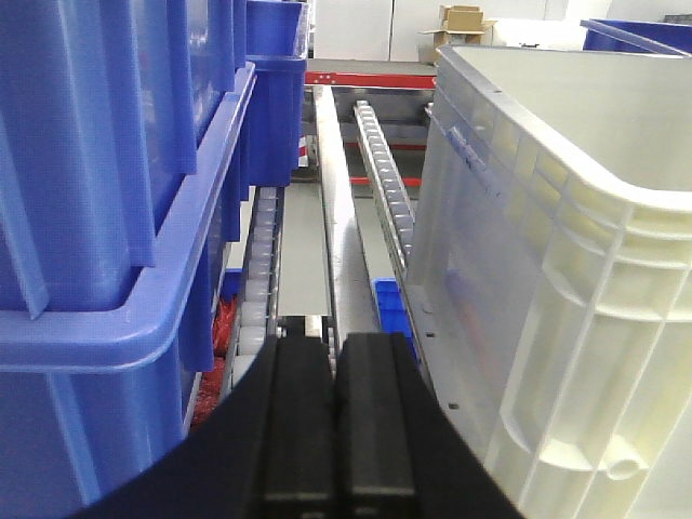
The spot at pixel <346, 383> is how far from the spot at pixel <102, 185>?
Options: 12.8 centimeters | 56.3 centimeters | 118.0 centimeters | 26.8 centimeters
12.8 centimeters
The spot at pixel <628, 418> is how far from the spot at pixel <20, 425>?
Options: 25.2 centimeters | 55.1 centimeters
25.2 centimeters
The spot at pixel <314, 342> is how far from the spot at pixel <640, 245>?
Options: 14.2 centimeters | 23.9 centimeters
14.2 centimeters
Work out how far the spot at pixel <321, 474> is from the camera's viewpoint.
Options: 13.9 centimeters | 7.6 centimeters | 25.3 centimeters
7.6 centimeters
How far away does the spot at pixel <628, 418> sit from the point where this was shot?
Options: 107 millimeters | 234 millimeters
234 millimeters
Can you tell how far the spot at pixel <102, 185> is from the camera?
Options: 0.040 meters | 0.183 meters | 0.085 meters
0.183 meters
